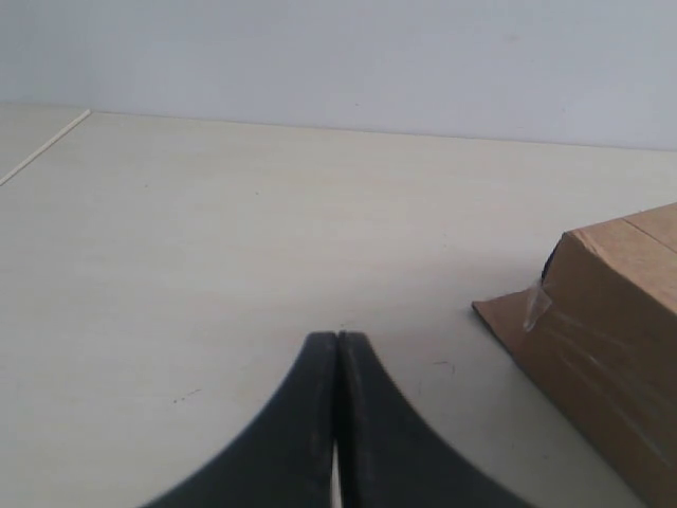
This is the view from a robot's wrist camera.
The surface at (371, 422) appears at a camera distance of 0.079 m.
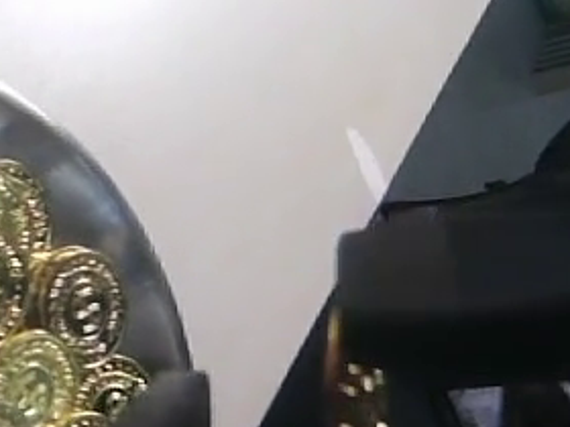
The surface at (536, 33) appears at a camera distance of 3.570 m.
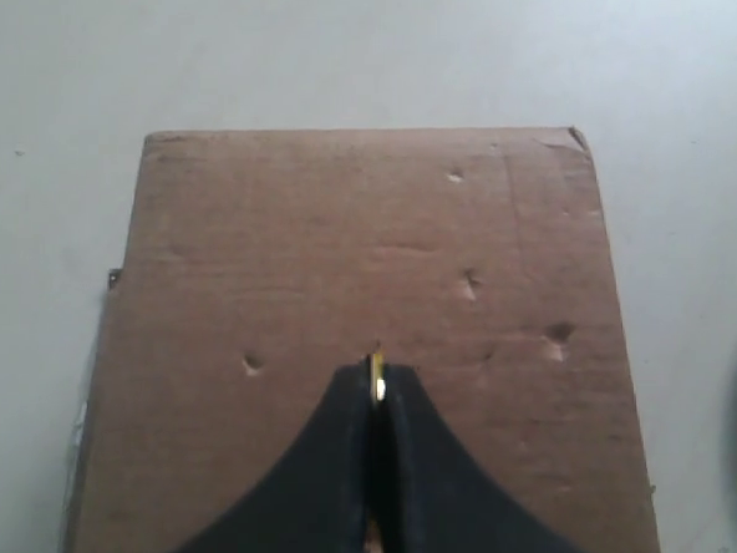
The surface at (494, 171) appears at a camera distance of 0.177 m.
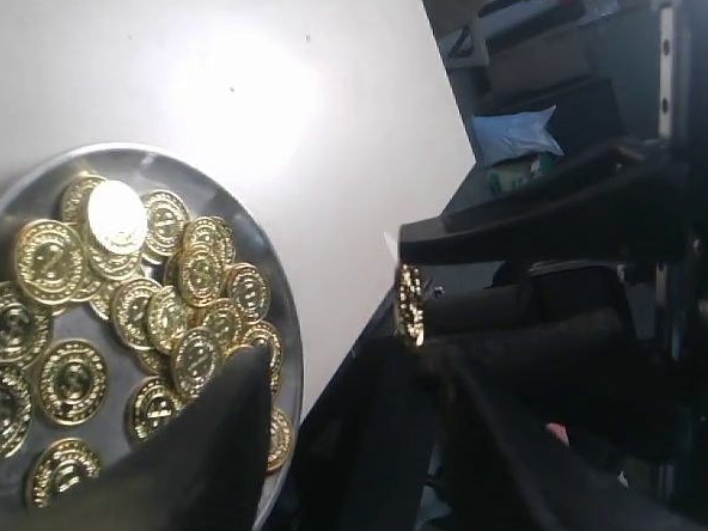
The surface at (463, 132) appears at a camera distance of 0.856 m.
